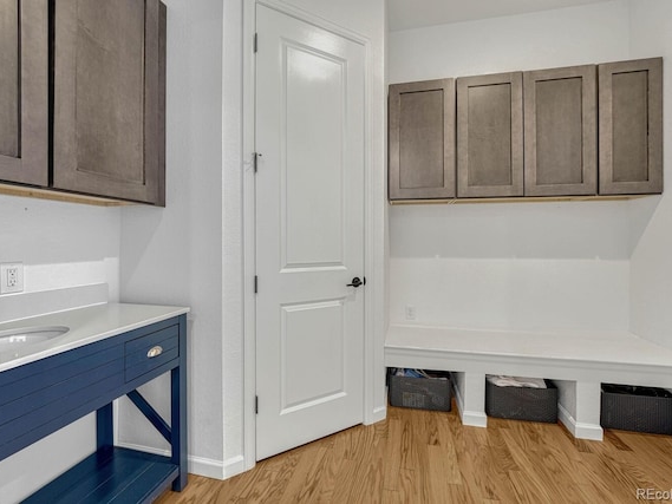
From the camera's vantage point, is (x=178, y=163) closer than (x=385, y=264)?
Yes

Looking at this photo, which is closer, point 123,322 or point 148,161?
point 123,322

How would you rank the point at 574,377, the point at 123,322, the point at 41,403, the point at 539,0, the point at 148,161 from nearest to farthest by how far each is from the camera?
the point at 41,403 → the point at 123,322 → the point at 148,161 → the point at 574,377 → the point at 539,0

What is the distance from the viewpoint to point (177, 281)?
72.5 inches

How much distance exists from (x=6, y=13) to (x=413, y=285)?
8.93ft

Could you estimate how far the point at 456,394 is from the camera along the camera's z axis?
2.65 meters

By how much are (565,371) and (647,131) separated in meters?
1.60

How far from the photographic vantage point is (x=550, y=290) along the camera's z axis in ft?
9.29

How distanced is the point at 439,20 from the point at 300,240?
217cm

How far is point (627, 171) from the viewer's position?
2363 millimetres

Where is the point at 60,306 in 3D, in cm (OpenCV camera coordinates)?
(-125, 25, 166)

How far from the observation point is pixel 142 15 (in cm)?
168

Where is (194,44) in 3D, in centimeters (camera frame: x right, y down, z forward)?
(-70, -102, 180)

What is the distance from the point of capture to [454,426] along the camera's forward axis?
2.35 metres

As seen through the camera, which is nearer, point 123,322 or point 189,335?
point 123,322

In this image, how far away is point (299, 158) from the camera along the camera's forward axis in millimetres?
2062

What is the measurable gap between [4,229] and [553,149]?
2999 mm

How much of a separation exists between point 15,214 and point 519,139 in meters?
2.79

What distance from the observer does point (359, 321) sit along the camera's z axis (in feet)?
7.58

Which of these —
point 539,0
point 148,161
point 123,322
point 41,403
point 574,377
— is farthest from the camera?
point 539,0

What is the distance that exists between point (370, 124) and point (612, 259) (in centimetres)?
206

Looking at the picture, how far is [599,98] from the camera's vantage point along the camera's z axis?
2.39 m

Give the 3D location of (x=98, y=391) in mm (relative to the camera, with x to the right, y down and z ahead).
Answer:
(-835, 490, 1288)
